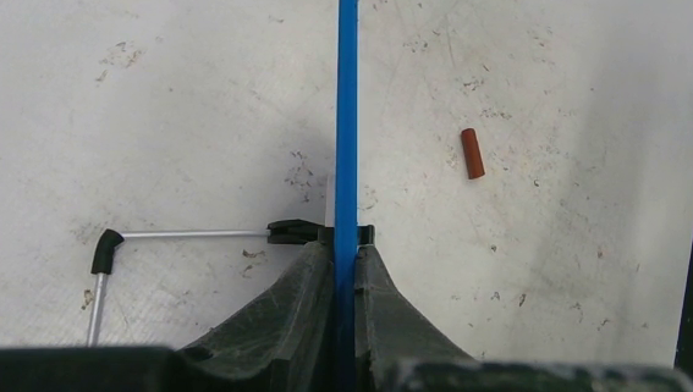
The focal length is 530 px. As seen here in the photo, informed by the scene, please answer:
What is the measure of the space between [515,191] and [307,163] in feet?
0.58

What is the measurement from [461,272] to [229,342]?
0.33 metres

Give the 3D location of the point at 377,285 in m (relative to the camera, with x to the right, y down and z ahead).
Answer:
(0.006, 0.018, 0.108)

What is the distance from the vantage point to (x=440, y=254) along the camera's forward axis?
390mm

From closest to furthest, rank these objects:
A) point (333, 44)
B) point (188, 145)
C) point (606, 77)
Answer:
point (188, 145)
point (333, 44)
point (606, 77)

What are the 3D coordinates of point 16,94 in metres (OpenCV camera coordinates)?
(-0.199, -0.061, 0.322)

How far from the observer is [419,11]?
1.503 feet

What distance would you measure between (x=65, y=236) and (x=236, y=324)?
26.1 cm

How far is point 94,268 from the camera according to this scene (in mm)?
305

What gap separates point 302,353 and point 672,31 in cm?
66.7

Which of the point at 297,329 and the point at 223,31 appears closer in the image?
the point at 297,329

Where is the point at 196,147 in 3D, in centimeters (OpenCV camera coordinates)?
(-9.9, -3.2, 35.1)

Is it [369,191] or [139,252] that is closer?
[139,252]

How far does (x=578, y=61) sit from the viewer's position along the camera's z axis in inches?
20.14

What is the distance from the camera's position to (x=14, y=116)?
0.32m

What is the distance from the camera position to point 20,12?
33.8 cm

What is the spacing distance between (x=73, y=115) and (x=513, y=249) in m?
0.33

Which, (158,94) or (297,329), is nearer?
(297,329)

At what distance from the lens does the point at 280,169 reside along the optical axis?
36.7cm

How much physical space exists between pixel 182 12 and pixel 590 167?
0.37 m

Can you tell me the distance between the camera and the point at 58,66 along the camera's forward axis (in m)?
0.34

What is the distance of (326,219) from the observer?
365 mm

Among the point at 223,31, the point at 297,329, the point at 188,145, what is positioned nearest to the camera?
the point at 297,329
